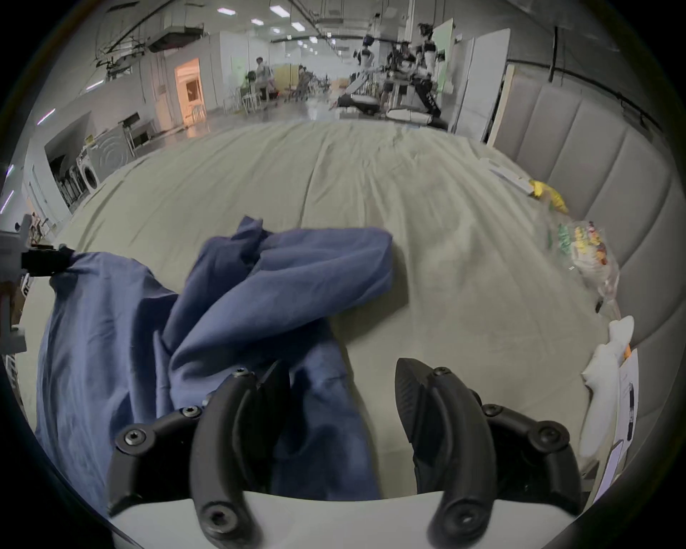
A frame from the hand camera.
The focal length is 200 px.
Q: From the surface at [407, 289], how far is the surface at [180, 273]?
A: 207 mm
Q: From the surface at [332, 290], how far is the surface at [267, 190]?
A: 182 mm
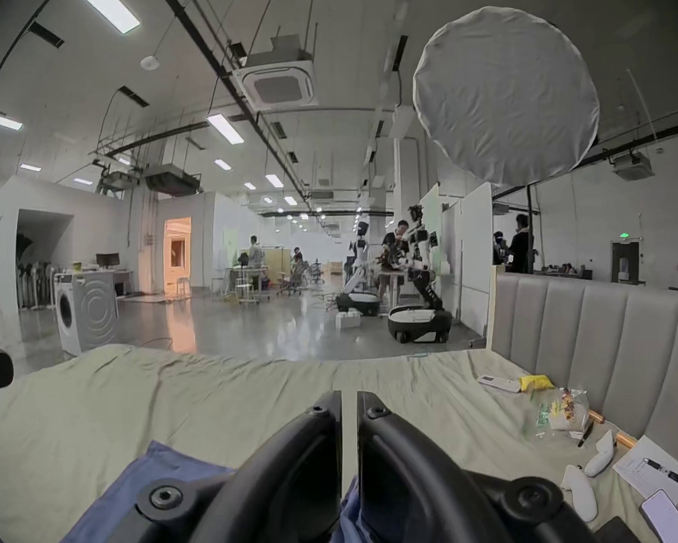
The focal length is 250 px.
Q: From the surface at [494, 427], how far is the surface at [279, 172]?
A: 8076 mm
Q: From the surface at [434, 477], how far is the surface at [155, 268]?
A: 8462 mm
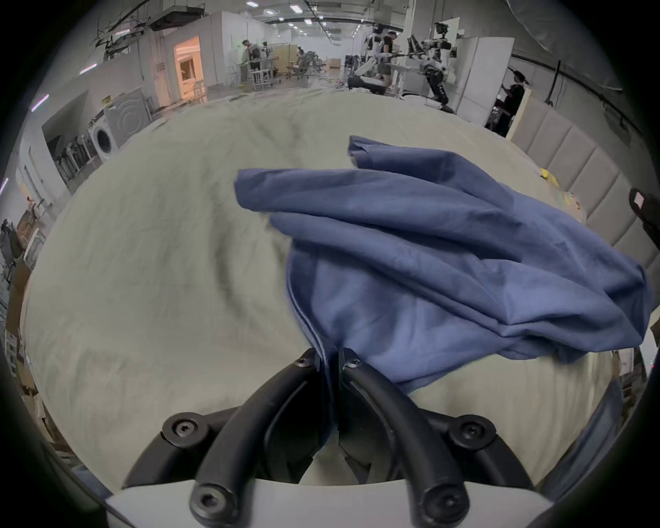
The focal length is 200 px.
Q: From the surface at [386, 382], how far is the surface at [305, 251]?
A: 103 mm
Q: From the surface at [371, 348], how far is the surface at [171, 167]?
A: 362 mm
